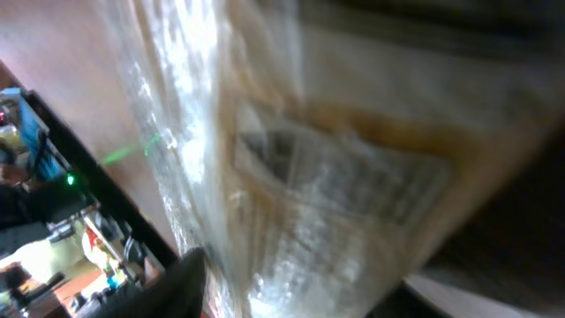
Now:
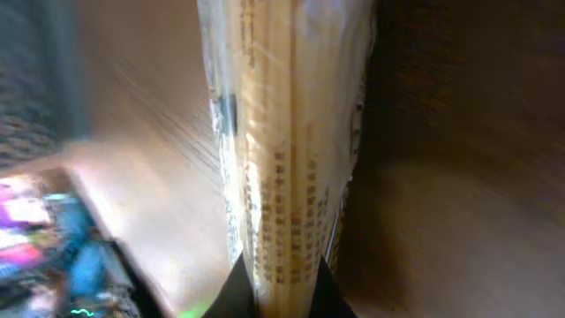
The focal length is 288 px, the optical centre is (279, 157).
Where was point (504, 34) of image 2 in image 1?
out of view
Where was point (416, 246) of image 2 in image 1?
out of view
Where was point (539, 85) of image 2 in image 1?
out of view
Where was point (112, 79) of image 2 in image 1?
out of view
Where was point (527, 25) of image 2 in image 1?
out of view
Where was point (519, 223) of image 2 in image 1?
out of view
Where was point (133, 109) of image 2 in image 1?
out of view
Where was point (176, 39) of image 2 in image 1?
out of view
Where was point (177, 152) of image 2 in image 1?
out of view
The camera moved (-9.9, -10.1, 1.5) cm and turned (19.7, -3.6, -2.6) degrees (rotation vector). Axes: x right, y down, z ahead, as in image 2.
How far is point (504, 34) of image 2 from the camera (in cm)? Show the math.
Match in image 1: out of view, so can't triangulate
Estimated depth: about 6.8 cm
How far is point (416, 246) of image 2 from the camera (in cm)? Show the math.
Match in image 1: out of view, so can't triangulate
Estimated depth: about 10.0 cm
